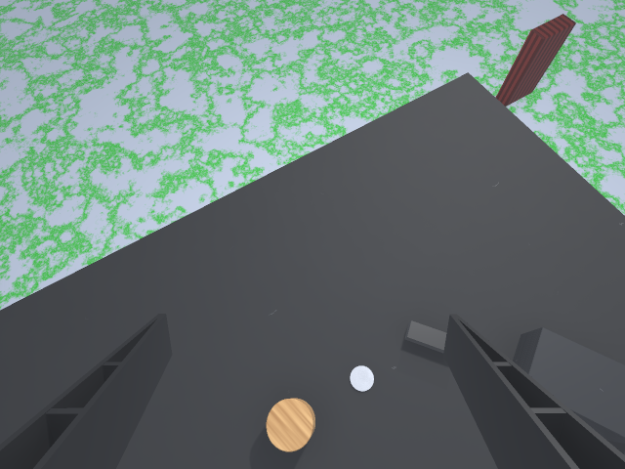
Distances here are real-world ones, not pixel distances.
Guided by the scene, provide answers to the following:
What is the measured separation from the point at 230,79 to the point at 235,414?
68.75 inches

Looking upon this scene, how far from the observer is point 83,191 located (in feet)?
5.15

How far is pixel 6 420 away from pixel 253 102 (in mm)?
1574

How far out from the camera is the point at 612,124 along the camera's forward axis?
4.980 ft

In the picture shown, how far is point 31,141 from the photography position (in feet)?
5.62

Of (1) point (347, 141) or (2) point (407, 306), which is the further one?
(1) point (347, 141)

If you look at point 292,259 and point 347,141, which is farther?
point 347,141

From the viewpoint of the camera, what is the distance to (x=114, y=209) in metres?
1.52

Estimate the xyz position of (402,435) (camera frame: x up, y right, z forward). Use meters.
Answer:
(-0.198, 0.089, 0.351)

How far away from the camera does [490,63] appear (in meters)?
1.71

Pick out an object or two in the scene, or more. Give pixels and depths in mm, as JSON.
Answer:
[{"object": "coin", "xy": [361, 378], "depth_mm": 372}, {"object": "block", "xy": [426, 336], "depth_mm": 371}, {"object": "cylinder", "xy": [290, 424], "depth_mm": 327}]

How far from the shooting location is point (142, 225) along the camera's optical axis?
4.854ft

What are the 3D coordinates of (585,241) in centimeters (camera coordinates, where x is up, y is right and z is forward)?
(-0.9, 32.0, 41.7)

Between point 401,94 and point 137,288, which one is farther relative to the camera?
point 401,94

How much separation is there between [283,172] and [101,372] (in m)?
0.41

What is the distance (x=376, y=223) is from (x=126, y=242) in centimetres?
131.0

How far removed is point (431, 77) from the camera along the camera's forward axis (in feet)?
5.57

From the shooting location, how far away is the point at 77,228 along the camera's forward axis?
149.6 cm
